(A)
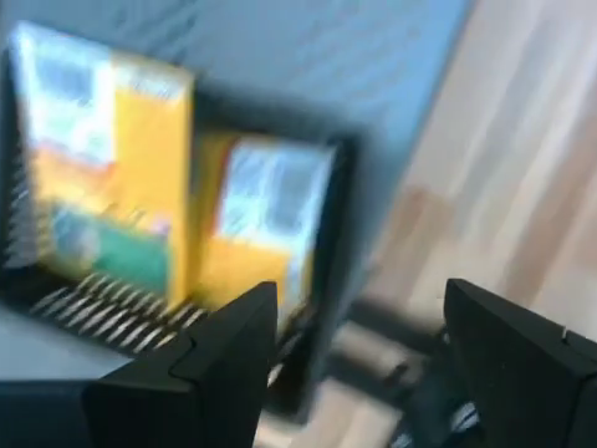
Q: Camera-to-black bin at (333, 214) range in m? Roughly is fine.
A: 0.19
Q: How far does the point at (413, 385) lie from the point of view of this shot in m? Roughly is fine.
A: 0.32
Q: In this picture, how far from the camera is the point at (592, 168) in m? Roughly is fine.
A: 0.28
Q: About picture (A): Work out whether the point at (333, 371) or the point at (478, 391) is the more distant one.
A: point at (333, 371)
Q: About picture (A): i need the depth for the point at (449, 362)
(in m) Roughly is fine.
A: 0.30
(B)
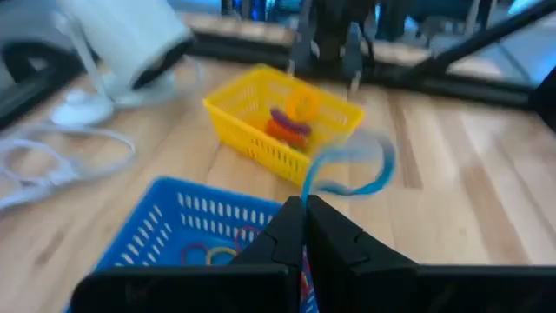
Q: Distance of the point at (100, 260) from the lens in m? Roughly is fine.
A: 0.18
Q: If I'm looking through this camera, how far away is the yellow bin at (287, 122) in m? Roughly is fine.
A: 0.34
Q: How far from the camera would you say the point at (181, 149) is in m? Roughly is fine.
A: 0.33
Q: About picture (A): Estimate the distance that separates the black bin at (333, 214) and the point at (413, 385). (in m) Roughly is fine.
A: 0.20
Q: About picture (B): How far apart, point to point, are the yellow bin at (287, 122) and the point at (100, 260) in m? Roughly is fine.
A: 0.23
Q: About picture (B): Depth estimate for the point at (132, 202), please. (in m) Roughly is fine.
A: 0.28
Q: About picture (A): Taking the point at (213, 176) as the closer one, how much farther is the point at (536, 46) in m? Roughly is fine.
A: 0.08
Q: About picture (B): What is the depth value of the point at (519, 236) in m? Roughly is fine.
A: 0.29
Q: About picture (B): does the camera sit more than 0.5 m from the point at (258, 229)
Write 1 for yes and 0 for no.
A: 0
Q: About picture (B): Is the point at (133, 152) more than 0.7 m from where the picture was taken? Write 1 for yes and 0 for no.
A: 0
